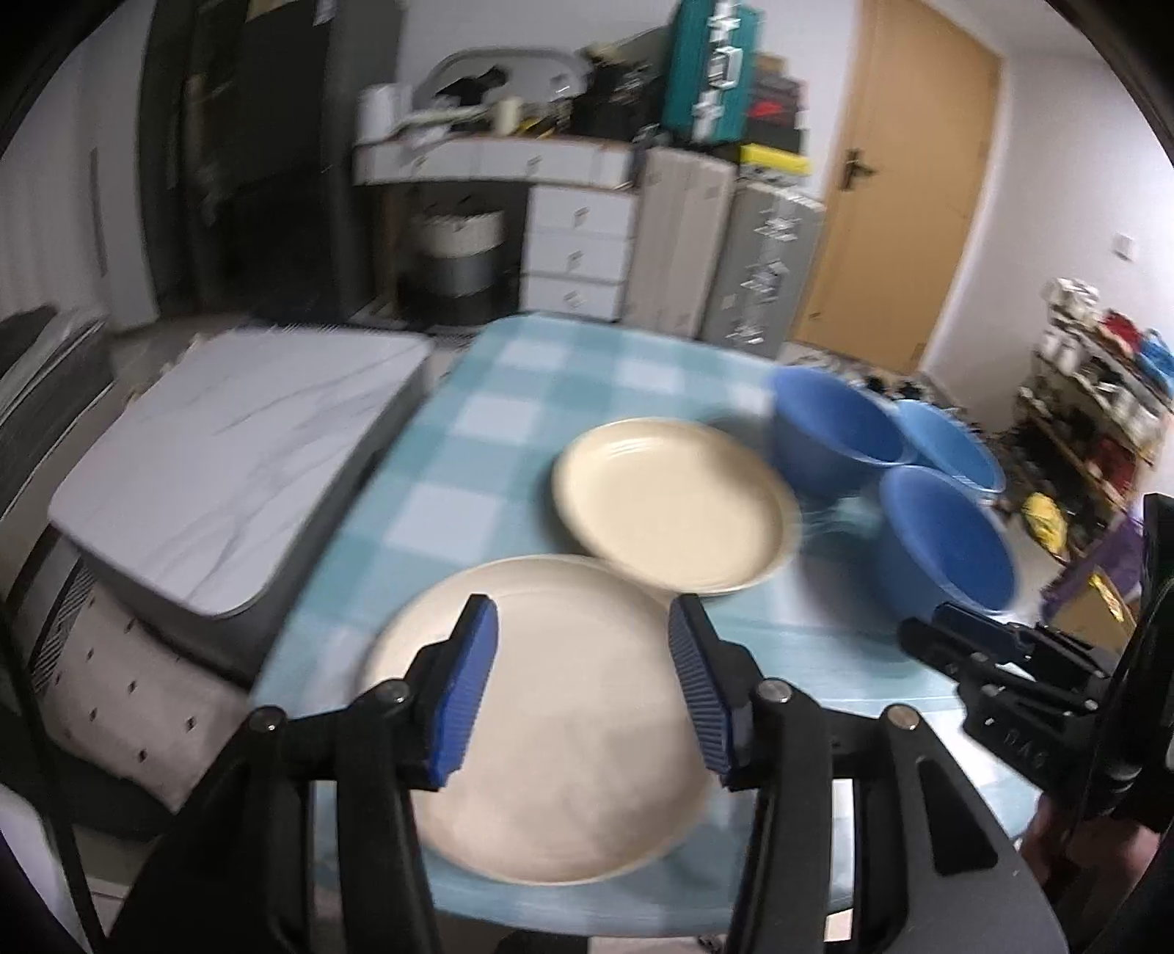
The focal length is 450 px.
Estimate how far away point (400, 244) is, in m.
1.52
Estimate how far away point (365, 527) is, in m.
0.32
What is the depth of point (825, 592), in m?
0.33
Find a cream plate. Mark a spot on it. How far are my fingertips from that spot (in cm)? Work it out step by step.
Where the fingertips would meet: pixel (582, 604), depth ≈ 13.1 cm
Cream plate: pixel (687, 511), depth ≈ 37.7 cm
Ahead = object depth − fingertip depth = 37.7 − 13.1 = 24.6 cm
Right of the fingertips ≈ 8.9 cm
Down from the fingertips ≈ -1.4 cm
Total distance = √(ahead² + right² + down²) = √(24.6² + 8.9² + (-1.4)²) = 26.2 cm
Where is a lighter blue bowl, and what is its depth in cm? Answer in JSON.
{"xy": [943, 445], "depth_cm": 44.8}
